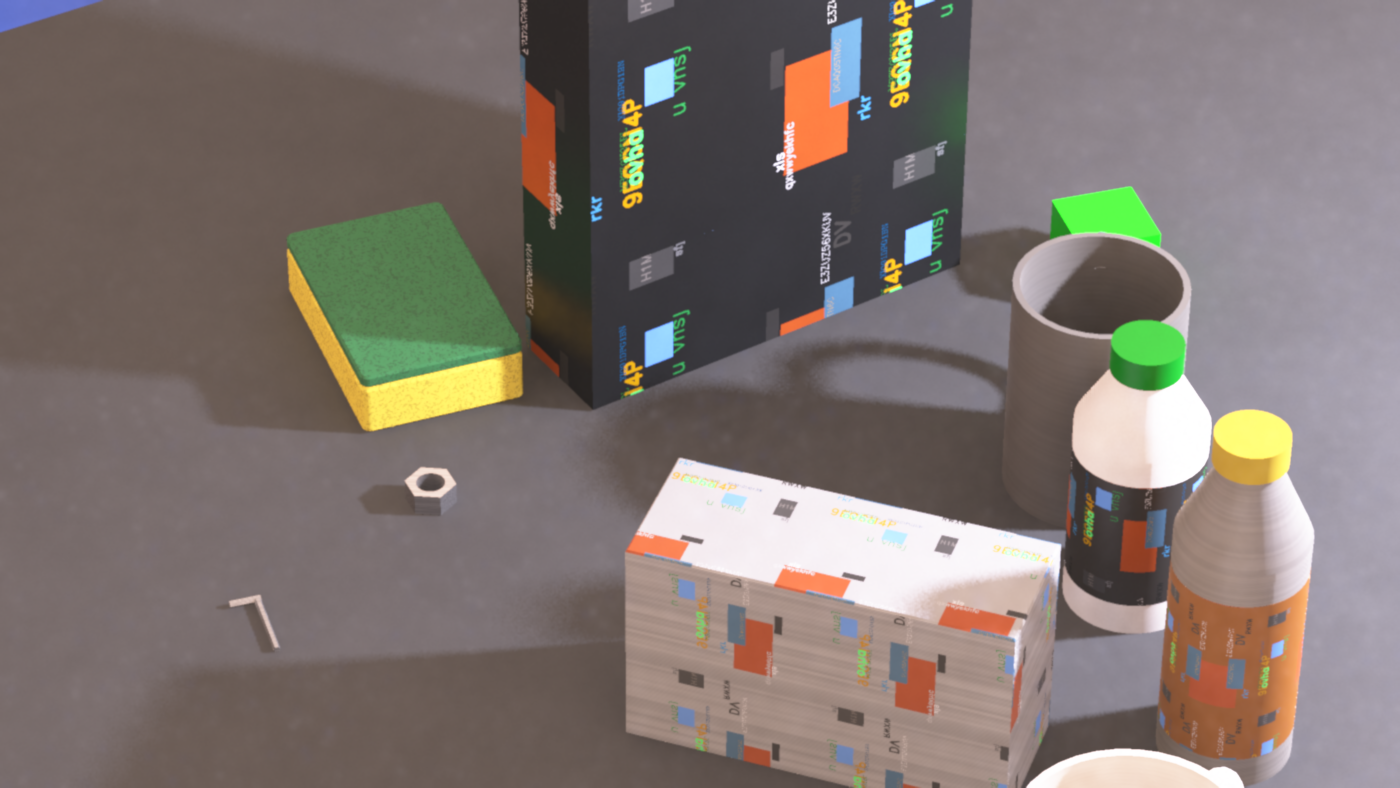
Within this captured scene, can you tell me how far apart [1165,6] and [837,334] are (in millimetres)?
314

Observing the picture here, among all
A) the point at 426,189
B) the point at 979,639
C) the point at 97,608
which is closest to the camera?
the point at 979,639

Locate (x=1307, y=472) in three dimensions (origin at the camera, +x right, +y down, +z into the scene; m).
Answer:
(0.262, 0.034, 2.100)

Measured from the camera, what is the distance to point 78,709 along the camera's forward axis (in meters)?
1.98

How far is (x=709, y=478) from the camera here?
1942mm

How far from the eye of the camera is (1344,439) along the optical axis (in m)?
2.12

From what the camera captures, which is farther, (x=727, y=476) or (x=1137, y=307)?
(x=1137, y=307)

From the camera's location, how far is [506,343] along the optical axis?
2118 mm

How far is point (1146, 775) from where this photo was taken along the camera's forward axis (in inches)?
70.61

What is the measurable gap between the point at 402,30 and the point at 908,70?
336 mm

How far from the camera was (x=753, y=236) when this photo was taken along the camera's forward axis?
6.984ft

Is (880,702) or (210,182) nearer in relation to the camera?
(880,702)

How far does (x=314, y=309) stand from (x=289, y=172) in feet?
0.44

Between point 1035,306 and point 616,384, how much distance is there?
0.19m

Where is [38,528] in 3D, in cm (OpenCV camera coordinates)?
(-28.1, 5.7, 206.6)

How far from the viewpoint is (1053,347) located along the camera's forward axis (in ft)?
6.61

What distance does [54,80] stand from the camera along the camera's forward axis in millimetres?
2330
